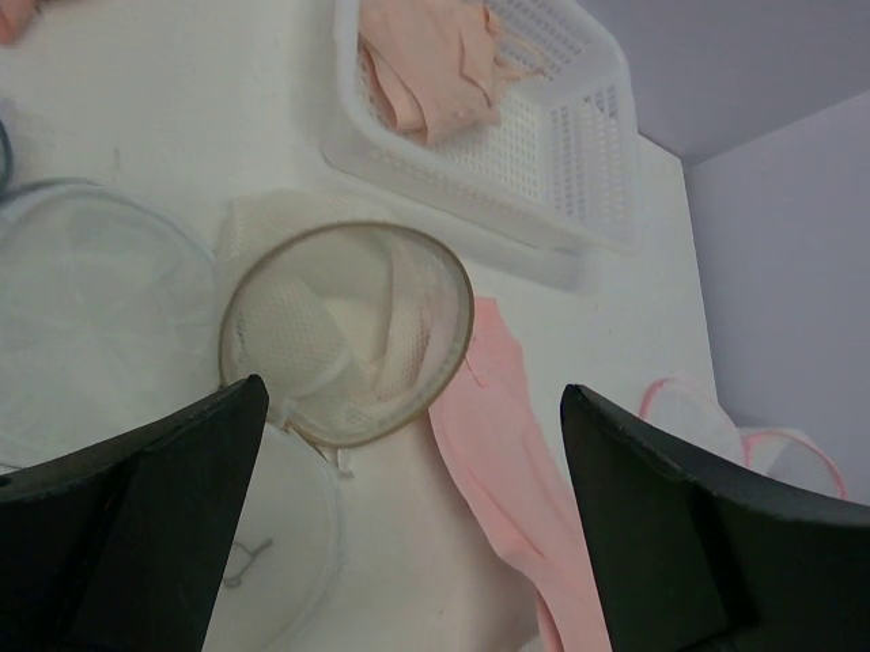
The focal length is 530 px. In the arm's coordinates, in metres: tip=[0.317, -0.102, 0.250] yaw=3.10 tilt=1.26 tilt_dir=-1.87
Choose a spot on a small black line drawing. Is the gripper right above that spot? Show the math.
Small black line drawing: at (234, 580)
Going straight down, the gripper lands at: (180, 441)
Gap right in the image ≈ 0.045 m
Gap up in the image ≈ -0.084 m
Image right, in the arm's axes = (cos(yaw), sin(yaw)) = (cos(3.10), sin(3.10)) = (-0.999, 0.042)
Image up, in the arm's axes = (-sin(yaw), cos(yaw)) = (-0.042, -0.999)
Move = gap right × image right + gap up × image up = 0.045 × (-0.999, 0.042) + (-0.084) × (-0.042, -0.999) = (-0.041, 0.086) m
Goal = tip + move = (0.317, -0.102) + (-0.041, 0.086) = (0.276, -0.016) m
Distance to move = √((-0.041)² + 0.086²) = 0.095 m
Lined up (within 0.02 m)? 0.095 ≥ 0.02, so no
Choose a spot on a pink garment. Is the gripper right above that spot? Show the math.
Pink garment: at (494, 448)
Going straight down, the gripper lands at: (180, 441)
Gap right in the image ≈ 0.270 m
Gap up in the image ≈ 0.010 m
Image right, in the arm's axes = (cos(yaw), sin(yaw)) = (cos(3.10), sin(3.10)) = (-0.999, 0.042)
Image up, in the arm's axes = (-sin(yaw), cos(yaw)) = (-0.042, -0.999)
Move = gap right × image right + gap up × image up = 0.270 × (-0.999, 0.042) + 0.010 × (-0.042, -0.999) = (-0.270, 0.001) m
Goal = tip + move = (0.317, -0.102) + (-0.270, 0.001) = (0.047, -0.101) m
Distance to move = √((-0.270)² + 0.001²) = 0.270 m
Lined up (within 0.02 m)? 0.270 ≥ 0.02, so no
